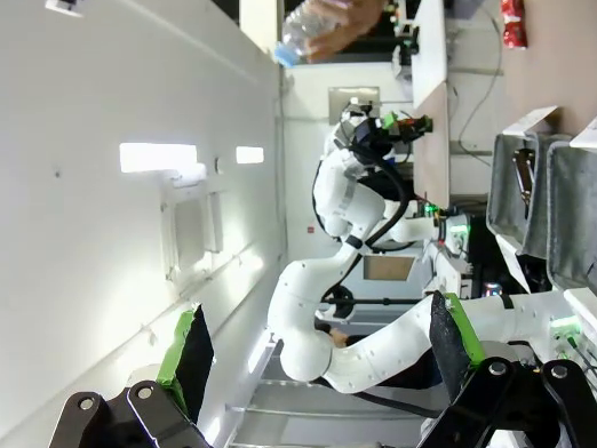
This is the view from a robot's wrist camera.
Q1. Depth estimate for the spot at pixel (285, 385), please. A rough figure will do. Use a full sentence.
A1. The depth at the spot at pixel (285, 385) is 462 centimetres.

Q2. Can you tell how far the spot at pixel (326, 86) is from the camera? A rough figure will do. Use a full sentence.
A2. From the viewpoint of this photo, the spot at pixel (326, 86) is 592 centimetres away.

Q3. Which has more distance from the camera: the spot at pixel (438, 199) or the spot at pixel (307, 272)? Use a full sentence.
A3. Of the two, the spot at pixel (307, 272) and the spot at pixel (438, 199), the farther is the spot at pixel (438, 199).

